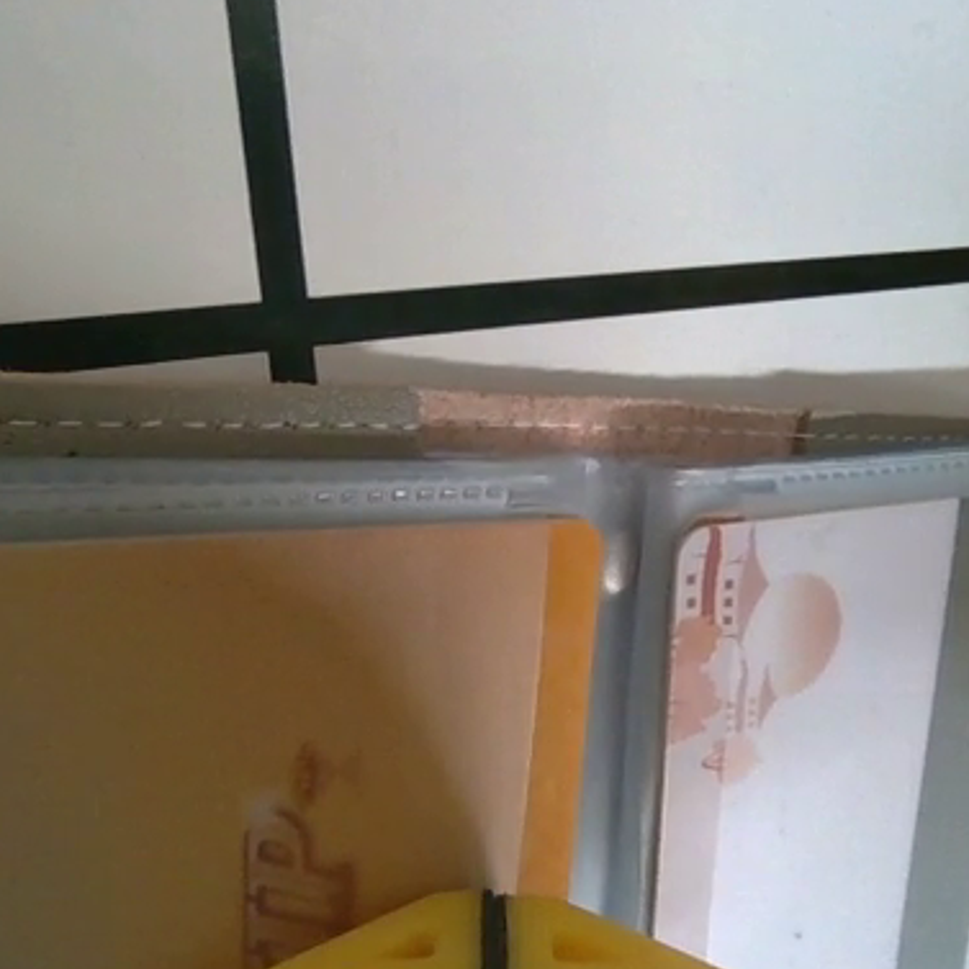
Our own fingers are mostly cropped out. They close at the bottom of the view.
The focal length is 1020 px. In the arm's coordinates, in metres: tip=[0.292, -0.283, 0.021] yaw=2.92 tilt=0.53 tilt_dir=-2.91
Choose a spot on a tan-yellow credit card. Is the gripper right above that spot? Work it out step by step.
Tan-yellow credit card: pixel (219, 749)
Spot straight below the gripper: (441, 886)
Error right in the image ~ -0.024 m
Error up in the image ~ 0.025 m
Image right, in the arm's axes = (cos(yaw), sin(yaw)) = (cos(2.92), sin(2.92)) = (-0.976, 0.220)
Image up, in the arm's axes = (-sin(yaw), cos(yaw)) = (-0.220, -0.976)
Move = error right * image right + error up * image up = -0.024 * (-0.976, 0.220) + 0.025 * (-0.220, -0.976) = (0.018, -0.030) m
Target = tip + move = (0.292, -0.283) + (0.018, -0.030) = (0.310, -0.313) m
Distance to move = sqrt(0.018**2 + (-0.030)**2) = 0.035 m
Lined up (within 0.02 m)? 0.035 >= 0.02, so no
